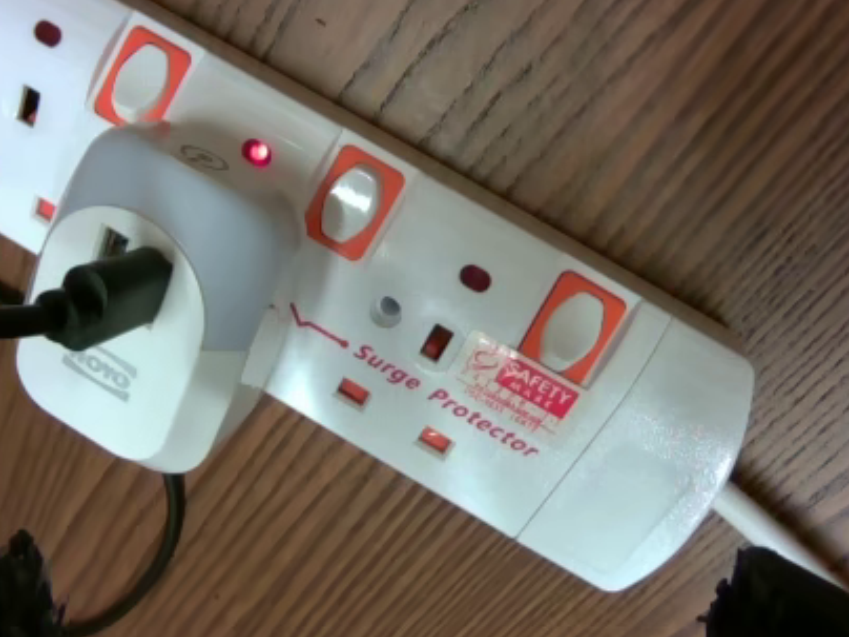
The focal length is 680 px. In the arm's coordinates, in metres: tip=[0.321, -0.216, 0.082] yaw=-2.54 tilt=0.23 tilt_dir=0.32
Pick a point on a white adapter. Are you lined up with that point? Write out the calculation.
White adapter: at (179, 385)
Going straight down, the gripper lands at: (464, 388)
Error right in the picture ≈ -0.049 m
Error up in the picture ≈ 0.010 m
Picture right, in the arm's axes = (cos(yaw), sin(yaw)) = (cos(-2.54), sin(-2.54)) = (-0.824, -0.566)
Picture up, in the arm's axes = (-sin(yaw), cos(yaw)) = (0.566, -0.824)
Move = error right · picture right + error up · picture up = -0.049 · (-0.824, -0.566) + 0.010 · (0.566, -0.824) = (0.046, 0.019) m
New position = tip + move = (0.321, -0.216) + (0.046, 0.019) = (0.367, -0.197) m
Distance to move = √(0.046² + 0.019²) = 0.050 m
Lined up (within 0.02 m)? 0.050 ≥ 0.02, so no
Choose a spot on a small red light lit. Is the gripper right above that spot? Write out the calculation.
Small red light lit: at (255, 154)
Going straight down, the gripper lands at: (464, 388)
Error right in the picture ≈ -0.048 m
Error up in the picture ≈ 0.049 m
Picture right, in the arm's axes = (cos(yaw), sin(yaw)) = (cos(-2.54), sin(-2.54)) = (-0.824, -0.566)
Picture up, in the arm's axes = (-sin(yaw), cos(yaw)) = (0.566, -0.824)
Move = error right · picture right + error up · picture up = -0.048 · (-0.824, -0.566) + 0.049 · (0.566, -0.824) = (0.067, -0.013) m
New position = tip + move = (0.321, -0.216) + (0.067, -0.013) = (0.388, -0.229) m
Distance to move = √(0.067² + (-0.013)²) = 0.068 m
Lined up (within 0.02 m)? 0.068 ≥ 0.02, so no
